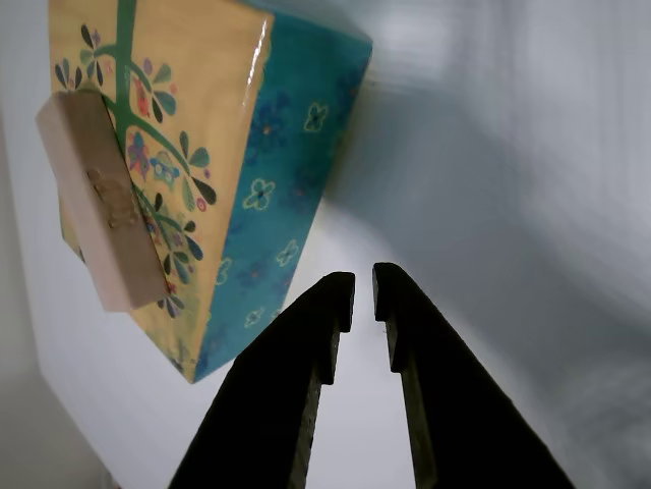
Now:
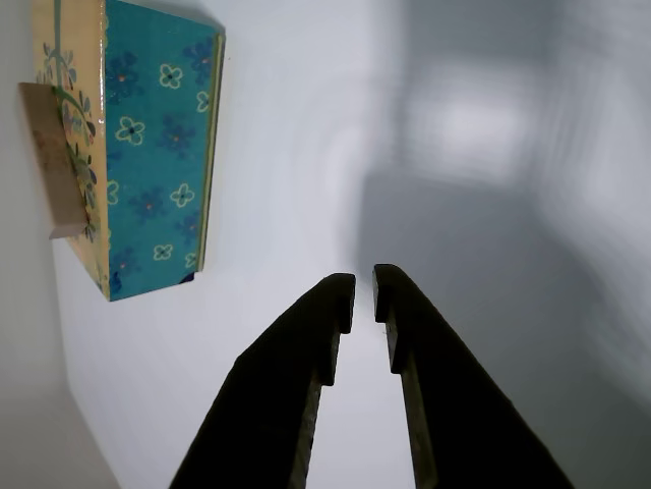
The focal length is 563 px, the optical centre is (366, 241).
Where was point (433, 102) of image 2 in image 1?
out of view
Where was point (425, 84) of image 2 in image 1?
out of view
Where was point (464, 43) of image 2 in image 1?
out of view
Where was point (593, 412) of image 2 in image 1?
out of view
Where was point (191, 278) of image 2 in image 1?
hidden
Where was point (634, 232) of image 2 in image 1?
out of view
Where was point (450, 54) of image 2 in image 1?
out of view
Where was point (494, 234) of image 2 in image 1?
out of view
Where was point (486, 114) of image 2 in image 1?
out of view
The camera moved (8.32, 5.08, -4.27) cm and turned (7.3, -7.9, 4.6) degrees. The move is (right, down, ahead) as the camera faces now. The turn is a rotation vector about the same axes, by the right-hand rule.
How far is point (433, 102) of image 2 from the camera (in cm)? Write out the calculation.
In image 1: out of view, so can't triangulate
Depth ≈ 17.0 cm
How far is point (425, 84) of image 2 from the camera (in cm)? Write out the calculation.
In image 1: out of view, so can't triangulate
Depth ≈ 17.0 cm
